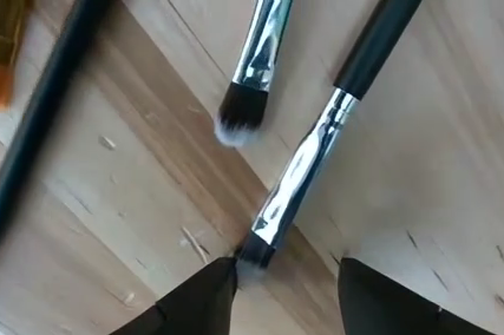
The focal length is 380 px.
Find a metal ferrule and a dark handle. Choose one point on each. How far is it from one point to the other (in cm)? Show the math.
Metal ferrule: at (276, 216), depth ≈ 9.5 cm
Dark handle: at (373, 39), depth ≈ 8.0 cm
Offset in the image plane ≈ 4.2 cm
Depth offset = 9.5 - 8.0 = 1.5 cm
Distance = sqrt(offset in the image plane^2 + depth offset^2) = sqrt(4.2^2 + 1.5^2) = 4.5 cm
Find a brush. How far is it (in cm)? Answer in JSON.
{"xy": [244, 100], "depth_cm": 8.4}
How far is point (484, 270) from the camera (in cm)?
10.4
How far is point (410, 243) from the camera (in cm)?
10.0
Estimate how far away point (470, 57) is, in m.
0.083
